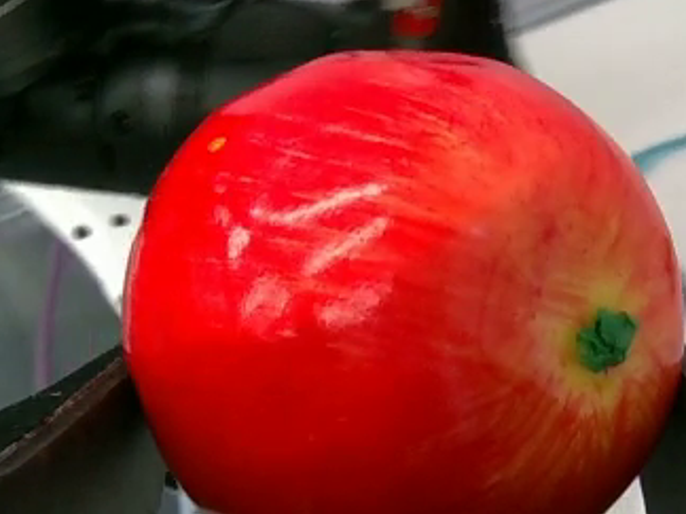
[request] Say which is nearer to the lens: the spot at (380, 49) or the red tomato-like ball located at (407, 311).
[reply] It looks like the red tomato-like ball located at (407, 311) is nearer.
